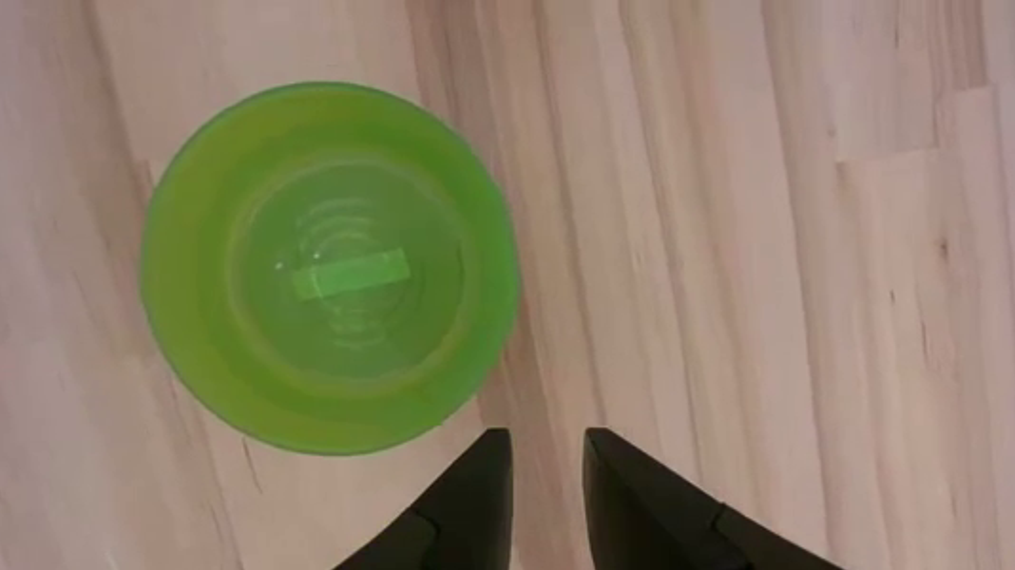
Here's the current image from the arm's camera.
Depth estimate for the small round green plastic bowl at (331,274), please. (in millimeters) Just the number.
235

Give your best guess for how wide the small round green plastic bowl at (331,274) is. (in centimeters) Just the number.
12.8

